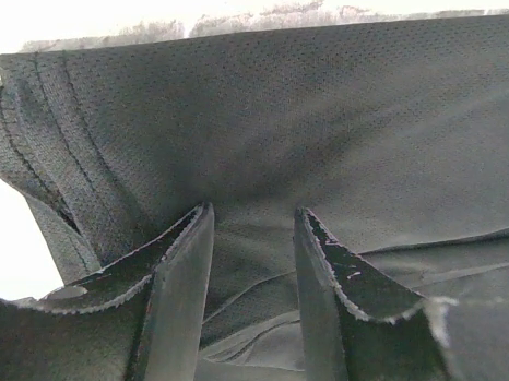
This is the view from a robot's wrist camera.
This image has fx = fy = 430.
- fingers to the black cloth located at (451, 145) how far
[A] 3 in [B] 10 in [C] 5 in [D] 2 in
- A
